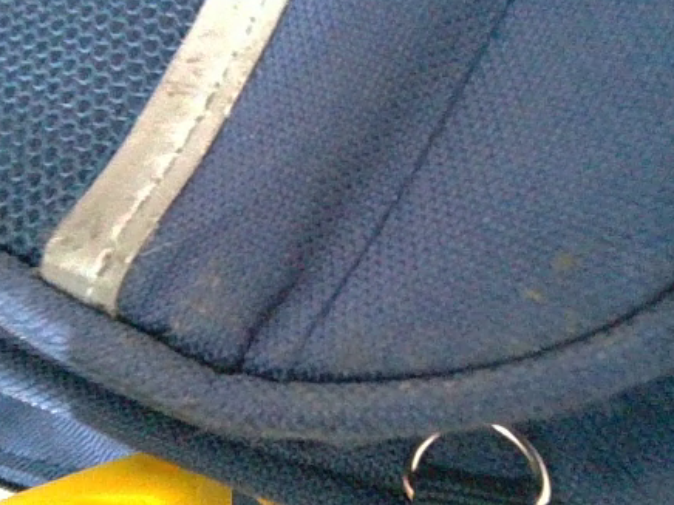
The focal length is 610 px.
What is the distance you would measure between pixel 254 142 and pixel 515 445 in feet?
0.173

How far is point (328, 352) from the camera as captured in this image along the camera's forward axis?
0.076 meters

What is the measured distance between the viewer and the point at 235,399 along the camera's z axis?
0.243ft

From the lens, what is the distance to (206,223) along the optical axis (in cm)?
8.2

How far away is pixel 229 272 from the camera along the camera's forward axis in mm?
79

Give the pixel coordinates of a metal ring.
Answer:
[478, 467]

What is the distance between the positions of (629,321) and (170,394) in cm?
5.7

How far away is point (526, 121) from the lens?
0.269 ft

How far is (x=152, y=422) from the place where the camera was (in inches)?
3.10

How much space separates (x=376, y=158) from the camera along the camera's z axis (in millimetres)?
84

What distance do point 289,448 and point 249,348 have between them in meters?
0.014

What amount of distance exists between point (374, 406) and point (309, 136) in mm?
38

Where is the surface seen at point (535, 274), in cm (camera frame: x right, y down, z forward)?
(2.5, 0.3, 7.7)

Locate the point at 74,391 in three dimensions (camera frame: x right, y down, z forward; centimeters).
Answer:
(-3.6, 1.9, 8.1)

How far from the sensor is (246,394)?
74mm
